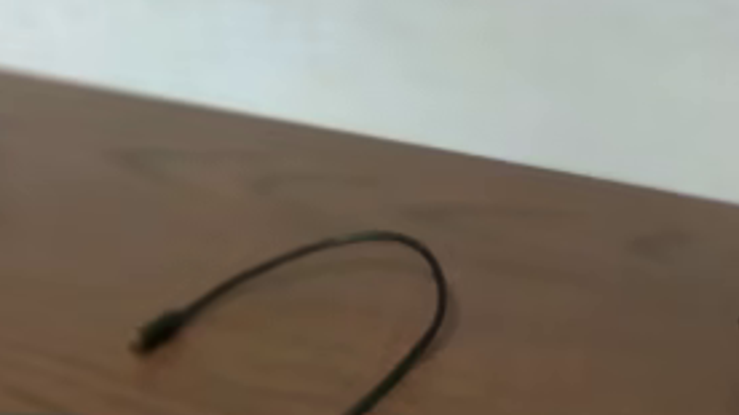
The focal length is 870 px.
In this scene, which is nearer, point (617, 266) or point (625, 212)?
point (617, 266)

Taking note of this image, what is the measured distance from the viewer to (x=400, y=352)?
408mm

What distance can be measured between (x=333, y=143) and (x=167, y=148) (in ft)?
0.36

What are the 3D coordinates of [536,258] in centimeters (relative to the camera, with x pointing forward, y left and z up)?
(49.3, -9.8, -2.9)

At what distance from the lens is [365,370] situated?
394 millimetres

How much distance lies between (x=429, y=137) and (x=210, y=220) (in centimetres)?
17.8

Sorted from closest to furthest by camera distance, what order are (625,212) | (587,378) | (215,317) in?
(587,378), (215,317), (625,212)

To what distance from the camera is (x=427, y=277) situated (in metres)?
0.47

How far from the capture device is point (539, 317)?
43.9 cm

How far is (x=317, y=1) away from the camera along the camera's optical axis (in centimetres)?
60.6

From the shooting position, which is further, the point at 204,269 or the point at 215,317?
the point at 204,269

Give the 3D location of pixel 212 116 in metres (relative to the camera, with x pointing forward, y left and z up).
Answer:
(0.656, 0.108, 0.064)

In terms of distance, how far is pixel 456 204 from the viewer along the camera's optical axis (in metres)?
0.55

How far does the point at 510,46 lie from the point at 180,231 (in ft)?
0.79

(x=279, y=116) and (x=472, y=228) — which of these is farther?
(x=279, y=116)

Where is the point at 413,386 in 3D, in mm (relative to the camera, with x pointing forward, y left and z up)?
(385, -21, -80)

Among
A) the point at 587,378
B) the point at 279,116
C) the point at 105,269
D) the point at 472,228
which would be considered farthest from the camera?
the point at 279,116

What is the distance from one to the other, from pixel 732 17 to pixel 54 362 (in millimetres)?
425

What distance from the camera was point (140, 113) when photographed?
651mm

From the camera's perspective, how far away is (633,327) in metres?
0.43

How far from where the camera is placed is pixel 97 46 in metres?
0.67

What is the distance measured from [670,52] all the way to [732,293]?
0.545 feet

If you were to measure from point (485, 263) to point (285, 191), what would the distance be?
13.9cm
